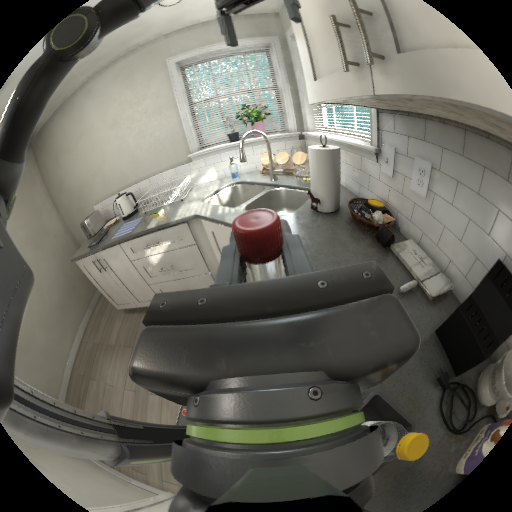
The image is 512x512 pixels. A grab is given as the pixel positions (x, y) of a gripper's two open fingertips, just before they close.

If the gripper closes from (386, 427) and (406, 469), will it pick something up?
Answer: Yes

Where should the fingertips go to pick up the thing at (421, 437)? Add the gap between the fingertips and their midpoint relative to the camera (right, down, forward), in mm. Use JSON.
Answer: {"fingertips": [[391, 466], [411, 423]], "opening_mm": 54, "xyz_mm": [154, 198, 70]}

